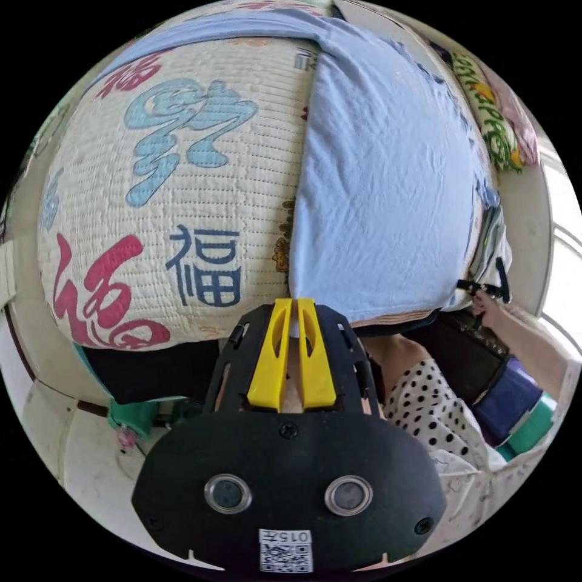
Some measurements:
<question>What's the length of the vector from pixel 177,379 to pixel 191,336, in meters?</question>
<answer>It's about 0.325 meters.</answer>
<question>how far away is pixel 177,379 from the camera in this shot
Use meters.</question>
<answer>It's 0.384 meters away.</answer>
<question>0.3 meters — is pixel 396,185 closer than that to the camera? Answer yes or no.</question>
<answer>Yes.</answer>
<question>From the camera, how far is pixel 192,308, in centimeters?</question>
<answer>About 18.0 centimeters.</answer>
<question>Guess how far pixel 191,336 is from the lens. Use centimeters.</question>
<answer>Somewhere near 20.1 centimeters.</answer>
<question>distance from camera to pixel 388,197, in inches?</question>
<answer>7.8 inches, roughly.</answer>
